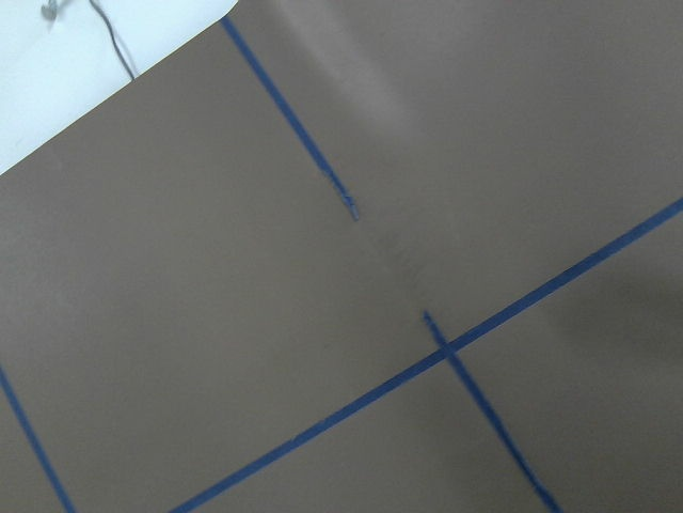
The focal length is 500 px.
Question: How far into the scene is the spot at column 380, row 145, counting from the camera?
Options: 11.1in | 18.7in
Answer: 18.7in

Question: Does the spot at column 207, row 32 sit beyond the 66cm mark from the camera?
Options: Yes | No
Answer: No

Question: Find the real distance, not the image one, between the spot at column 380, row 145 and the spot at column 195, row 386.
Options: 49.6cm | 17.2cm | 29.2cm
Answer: 29.2cm

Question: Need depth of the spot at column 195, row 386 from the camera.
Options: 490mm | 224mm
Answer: 490mm

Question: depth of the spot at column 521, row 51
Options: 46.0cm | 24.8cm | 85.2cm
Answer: 46.0cm

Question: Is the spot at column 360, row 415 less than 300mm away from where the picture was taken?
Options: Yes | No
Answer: No

